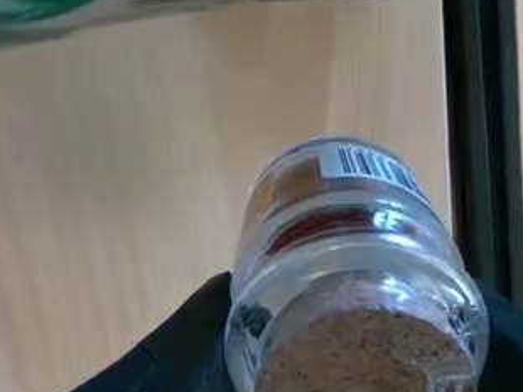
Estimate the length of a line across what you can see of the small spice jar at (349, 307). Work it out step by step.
True size ≈ 3.8 cm
Edge pixels: (232, 294), (487, 324)
Size in the image = √((487 - 232)² + (324 - 294)²) = 257 px
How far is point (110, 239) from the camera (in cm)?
17.3
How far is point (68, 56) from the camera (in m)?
0.155
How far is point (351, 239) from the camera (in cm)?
8.1
